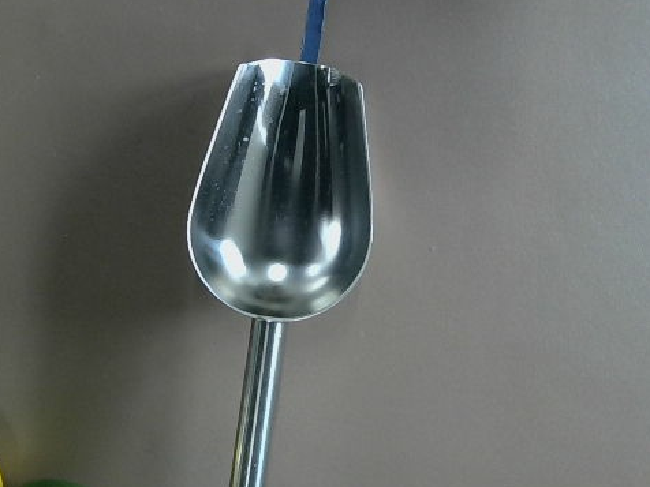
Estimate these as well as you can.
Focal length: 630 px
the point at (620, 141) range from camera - 38.1cm
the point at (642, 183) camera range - 38.3cm
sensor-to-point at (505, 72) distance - 37.5cm
